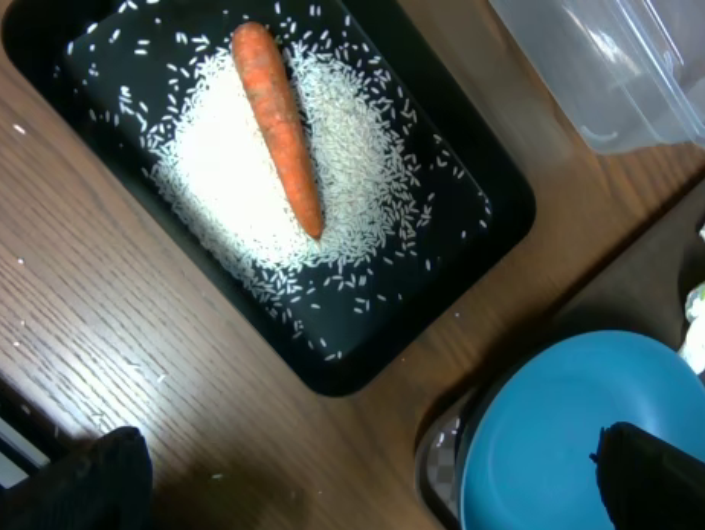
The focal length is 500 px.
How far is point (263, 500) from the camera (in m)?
0.32
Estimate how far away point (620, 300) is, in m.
0.38
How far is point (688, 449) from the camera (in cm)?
36.6
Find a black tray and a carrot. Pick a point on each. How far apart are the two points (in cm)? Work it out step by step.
Black tray: pixel (482, 203), depth ≈ 34.4 cm
Carrot: pixel (260, 63), depth ≈ 28.1 cm
Offset in the image plane ≈ 15.8 cm
Depth offset = 34.4 - 28.1 = 6.3 cm
Straight-line distance = sqrt(offset in the image plane^2 + depth offset^2) = sqrt(15.8^2 + 6.3^2) = 17.0 cm
